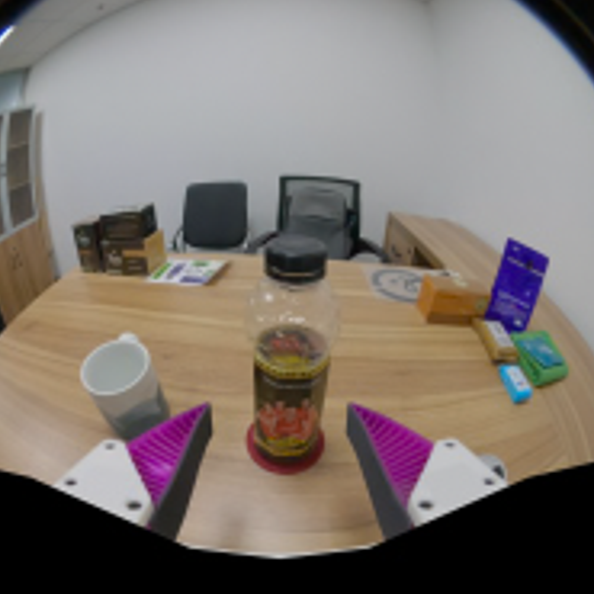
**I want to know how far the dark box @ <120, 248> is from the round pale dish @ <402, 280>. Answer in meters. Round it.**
0.71

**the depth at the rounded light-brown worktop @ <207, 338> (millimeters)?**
440

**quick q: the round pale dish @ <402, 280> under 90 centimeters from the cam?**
yes

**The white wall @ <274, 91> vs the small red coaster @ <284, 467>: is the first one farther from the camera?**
yes

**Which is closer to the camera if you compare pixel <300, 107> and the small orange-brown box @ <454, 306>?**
small orange-brown box @ <454, 306>

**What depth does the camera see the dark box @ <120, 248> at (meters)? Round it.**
0.58

